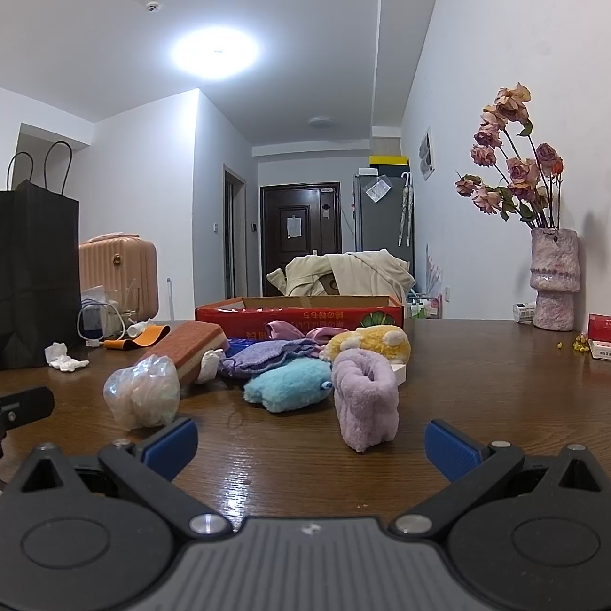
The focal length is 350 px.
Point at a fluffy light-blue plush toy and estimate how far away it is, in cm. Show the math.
Pixel: (302, 382)
Endpoints: (282, 366), (296, 409)
Size in the image = sqrt((296 - 282)**2 + (409 - 366)**2) = 45 px
True size ~ 4.3 cm
Depth = focal length * true size / size in the image = 350 * 4.3 / 45 = 33.4 cm
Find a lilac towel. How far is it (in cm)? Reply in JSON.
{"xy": [364, 382], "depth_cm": 23.2}
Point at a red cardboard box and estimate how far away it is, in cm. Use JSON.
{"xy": [242, 317], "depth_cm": 53.0}
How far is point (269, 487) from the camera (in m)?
0.199
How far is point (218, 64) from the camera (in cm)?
220.0
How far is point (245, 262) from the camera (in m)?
4.433
